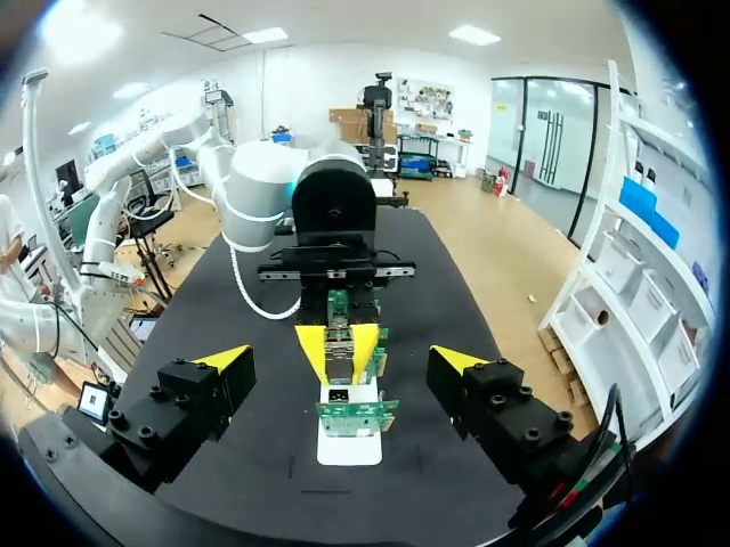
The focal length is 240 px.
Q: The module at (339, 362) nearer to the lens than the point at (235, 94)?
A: Yes
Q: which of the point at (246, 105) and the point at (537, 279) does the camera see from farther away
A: The point at (246, 105)
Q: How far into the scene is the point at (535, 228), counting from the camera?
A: About 7.8 ft
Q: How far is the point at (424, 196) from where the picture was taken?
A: About 9.9 ft
